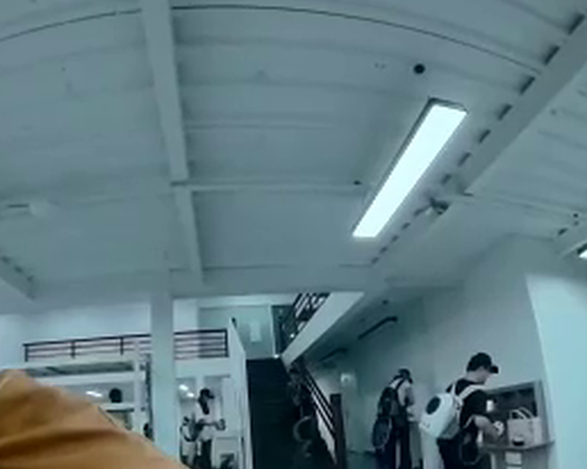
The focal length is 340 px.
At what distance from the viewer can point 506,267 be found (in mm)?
3662

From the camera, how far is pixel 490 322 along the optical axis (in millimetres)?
3710

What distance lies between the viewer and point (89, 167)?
2.157m

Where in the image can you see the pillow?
(62, 463)

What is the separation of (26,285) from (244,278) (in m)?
2.405

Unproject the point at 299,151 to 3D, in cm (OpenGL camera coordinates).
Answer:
(4.1, 55.3, -241.0)

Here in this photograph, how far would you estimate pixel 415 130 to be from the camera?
177.5cm

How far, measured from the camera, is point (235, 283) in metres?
3.673

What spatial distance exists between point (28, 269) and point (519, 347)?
5.214 meters

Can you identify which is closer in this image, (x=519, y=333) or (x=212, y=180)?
(x=212, y=180)

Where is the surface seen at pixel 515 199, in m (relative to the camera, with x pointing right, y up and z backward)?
(2.006, 0.428, -3.078)

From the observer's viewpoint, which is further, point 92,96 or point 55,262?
point 55,262

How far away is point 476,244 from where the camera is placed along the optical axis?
3.809m

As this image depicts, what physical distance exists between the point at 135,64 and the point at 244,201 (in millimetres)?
1336

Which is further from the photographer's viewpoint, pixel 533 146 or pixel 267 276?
pixel 267 276

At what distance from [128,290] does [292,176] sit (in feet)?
6.970

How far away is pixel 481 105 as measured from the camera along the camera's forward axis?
2176 mm

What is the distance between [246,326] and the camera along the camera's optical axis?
5459mm
